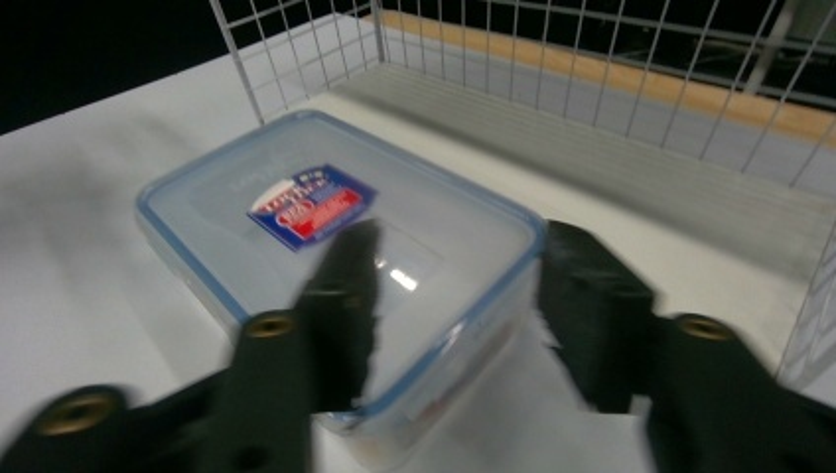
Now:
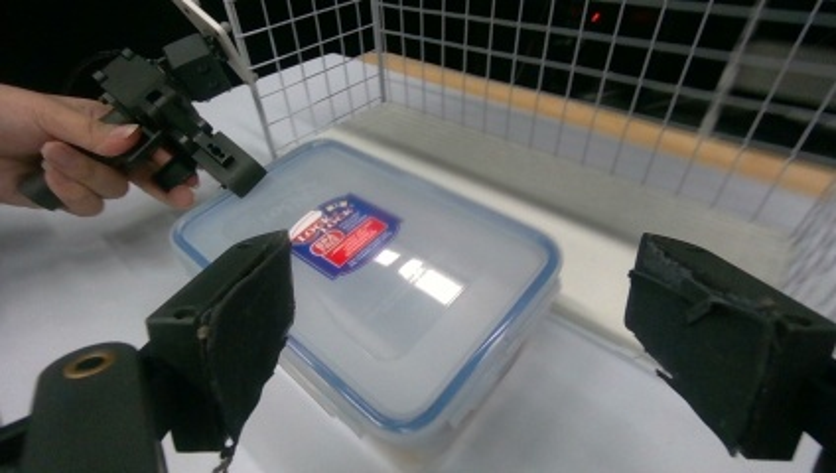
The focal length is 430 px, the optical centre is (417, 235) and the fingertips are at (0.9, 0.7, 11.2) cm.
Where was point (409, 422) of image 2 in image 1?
[358, 411]
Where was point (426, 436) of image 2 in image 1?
[381, 428]
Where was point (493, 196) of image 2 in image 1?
[493, 163]
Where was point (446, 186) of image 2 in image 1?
[433, 157]
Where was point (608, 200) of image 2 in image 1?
[619, 165]
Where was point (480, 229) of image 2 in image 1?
[462, 200]
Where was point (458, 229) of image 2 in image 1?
[438, 200]
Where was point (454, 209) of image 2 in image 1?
[435, 178]
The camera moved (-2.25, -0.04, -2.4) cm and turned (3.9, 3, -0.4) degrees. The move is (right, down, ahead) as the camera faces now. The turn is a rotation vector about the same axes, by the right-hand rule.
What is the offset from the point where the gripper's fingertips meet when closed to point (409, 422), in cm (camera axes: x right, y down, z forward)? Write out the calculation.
Same point in image 1: (358, 411)
Lens distortion: small
Corrected for the turn = (358, 411) rotated by (-3.9, -3, 0.4) degrees = (331, 447)
Parallax in x = 331 − 409 = -78 px
Pixels from centre = 331 − 417 = -86 px
Depth = (focal length × move right − pixels from centre × move ahead) / parallax = (430 × (-2.25) − (-86) × (-2.4)) / (-78) = (-967.5 − 206.4) / (-78) = -1173.9 / (-78) = 15.1 cm
Right of the camera = (x − centre x) × depth / focal length = (409 − 417) × 15.1 / 430 = -0.3 cm
Down from the camera = (y − centre y) × depth / focal length = (422 − 235) × 15.1 / 430 = 6.6 cm
Offset = (right, down, depth) − fingertips = (-0.3, 6.6, 15.1) − (0.9, 0.7, 11.2) = (-1.2, 5.9, 3.9) cm
Between the fingers? no
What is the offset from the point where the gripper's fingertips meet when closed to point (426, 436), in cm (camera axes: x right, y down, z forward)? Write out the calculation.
Same point in image 1: (381, 428)
Lens distortion: small
Corrected for the turn = (381, 428) rotated by (-3.9, -3, 0.4) degrees = (355, 465)
Parallax in x = 355 − 426 = -71 px
Pixels from centre = 355 − 417 = -62 px
Depth = (focal length × move right − pixels from centre × move ahead) / parallax = (430 × (-2.25) − (-62) × (-2.4)) / (-71) = (-967.5 − 148.8) / (-71) = -1116.3 / (-71) = 15.7 cm
Right of the camera = (x − centre x) × depth / focal length = (426 − 417) × 15.7 / 430 = 0.3 cm
Down from the camera = (y − centre y) × depth / focal length = (436 − 235) × 15.7 / 430 = 7.3 cm
Offset = (right, down, depth) − fingertips = (0.3, 7.3, 15.7) − (0.9, 0.7, 11.2) = (-0.6, 6.6, 4.5) cm
Between the fingers? no
